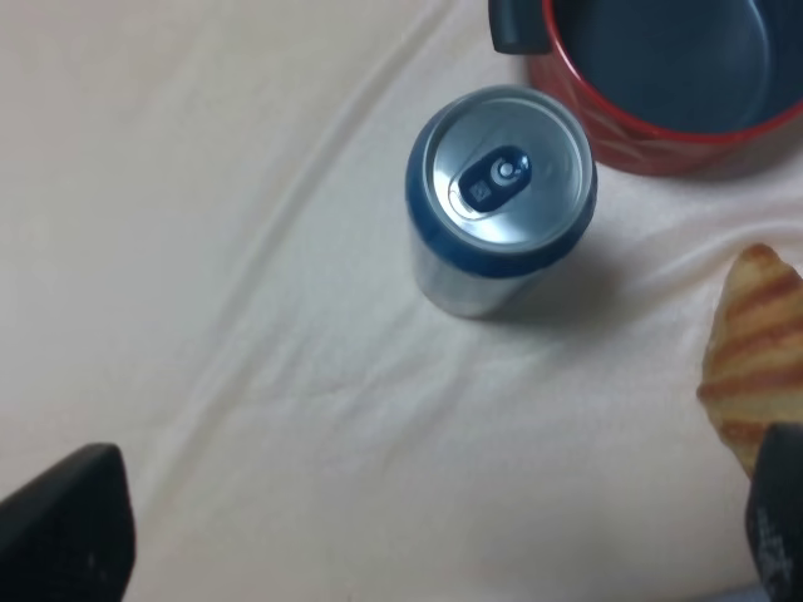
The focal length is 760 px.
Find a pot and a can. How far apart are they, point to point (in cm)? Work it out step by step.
Pot: pixel (641, 143), depth ~ 36.9 cm
Can: pixel (502, 201), depth ~ 24.6 cm
Gap across the image ~ 9.3 cm
Depth gap = 36.9 - 24.6 = 12.3 cm
Total distance = sqrt(gap across the image**2 + depth gap**2) = sqrt(9.3**2 + 12.3**2) = 15.4 cm
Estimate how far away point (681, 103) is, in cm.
42.1
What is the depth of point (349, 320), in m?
0.406
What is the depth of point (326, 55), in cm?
42.6
